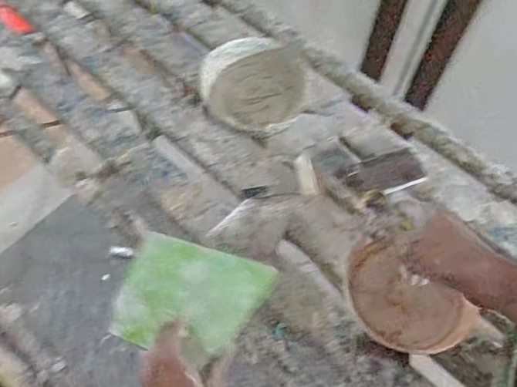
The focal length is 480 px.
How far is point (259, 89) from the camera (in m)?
0.771
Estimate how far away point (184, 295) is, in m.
0.519
